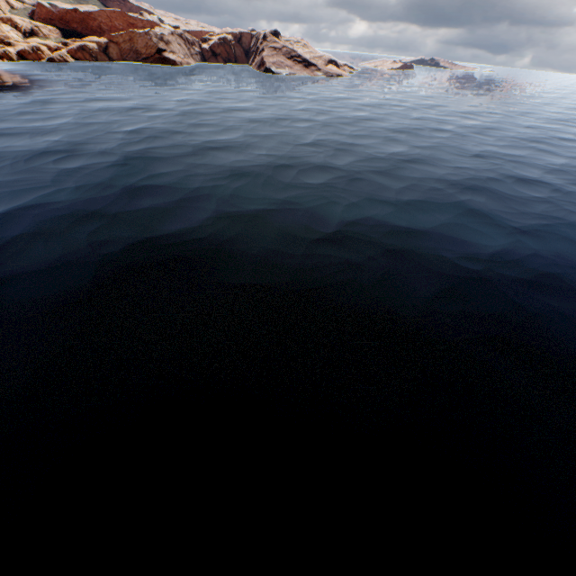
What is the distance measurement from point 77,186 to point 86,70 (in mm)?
70309

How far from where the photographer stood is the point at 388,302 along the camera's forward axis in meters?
13.3

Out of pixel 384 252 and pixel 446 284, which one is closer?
pixel 446 284

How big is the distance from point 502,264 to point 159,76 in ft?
271

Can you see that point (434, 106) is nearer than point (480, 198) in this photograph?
No

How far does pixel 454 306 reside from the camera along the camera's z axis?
532 inches

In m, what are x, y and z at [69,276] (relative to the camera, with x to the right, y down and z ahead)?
(-10.04, -0.52, 13.24)

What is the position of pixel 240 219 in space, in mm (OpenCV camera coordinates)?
(-3025, -4408, 18438)

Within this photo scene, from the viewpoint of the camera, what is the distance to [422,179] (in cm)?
2642

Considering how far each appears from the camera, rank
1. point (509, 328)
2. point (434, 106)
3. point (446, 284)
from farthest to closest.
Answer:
1. point (434, 106)
2. point (446, 284)
3. point (509, 328)

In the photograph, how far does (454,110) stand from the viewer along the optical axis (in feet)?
194

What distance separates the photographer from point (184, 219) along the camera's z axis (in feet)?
59.0

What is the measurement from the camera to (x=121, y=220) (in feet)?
56.9

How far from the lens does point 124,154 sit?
85.0 feet

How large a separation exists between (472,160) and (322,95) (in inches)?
1658

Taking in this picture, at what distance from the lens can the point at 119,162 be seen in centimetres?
2438

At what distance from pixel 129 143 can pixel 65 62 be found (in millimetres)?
76558

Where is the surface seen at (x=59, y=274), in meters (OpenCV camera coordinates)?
(-10.56, -0.65, 13.34)

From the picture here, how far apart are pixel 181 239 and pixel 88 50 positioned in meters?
102

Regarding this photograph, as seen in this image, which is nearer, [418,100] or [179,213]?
[179,213]

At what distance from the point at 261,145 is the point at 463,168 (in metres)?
21.1

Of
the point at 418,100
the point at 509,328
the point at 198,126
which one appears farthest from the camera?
the point at 418,100

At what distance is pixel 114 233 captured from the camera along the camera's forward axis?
637 inches
